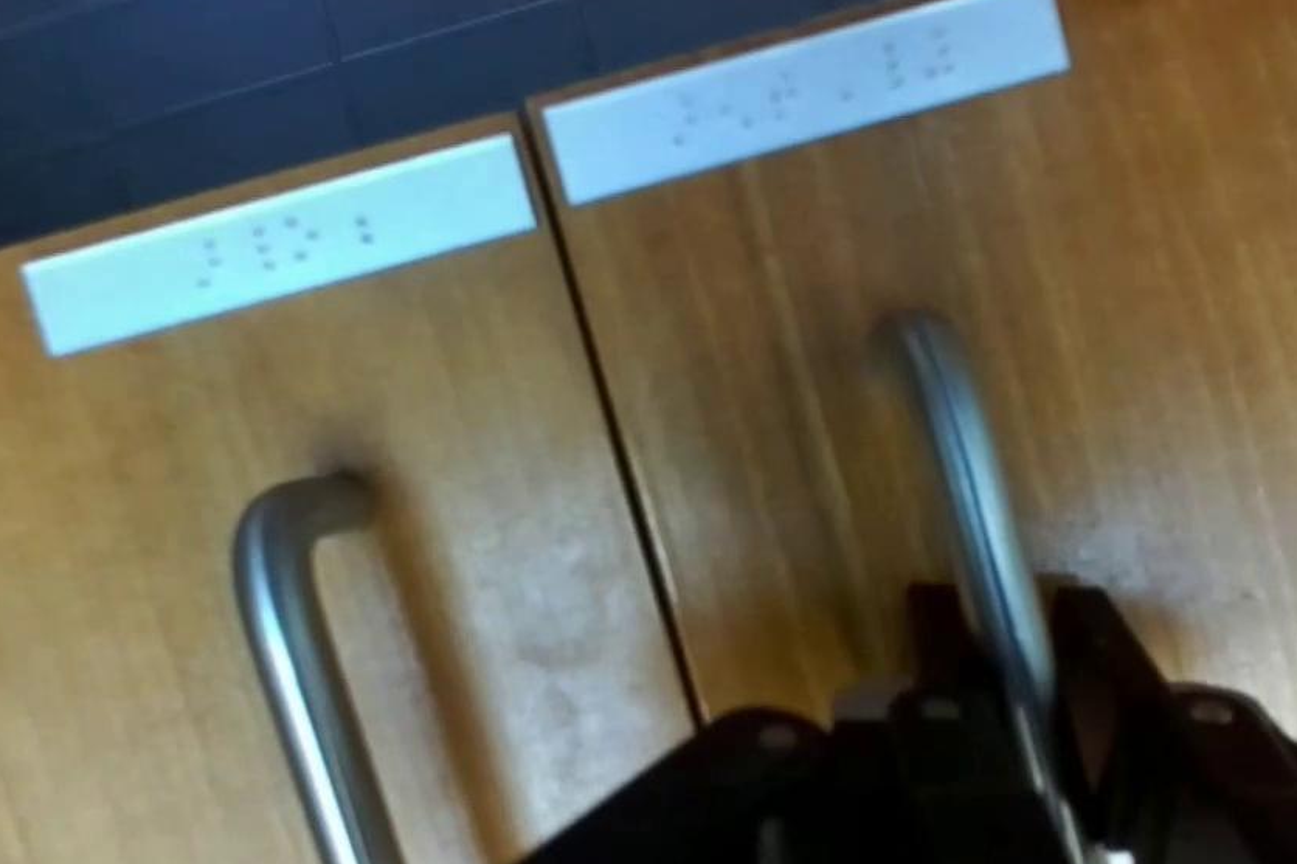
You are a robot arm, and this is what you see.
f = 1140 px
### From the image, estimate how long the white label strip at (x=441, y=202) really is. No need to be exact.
approx. 77 millimetres

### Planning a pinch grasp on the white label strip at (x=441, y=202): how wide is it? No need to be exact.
approx. 15 millimetres

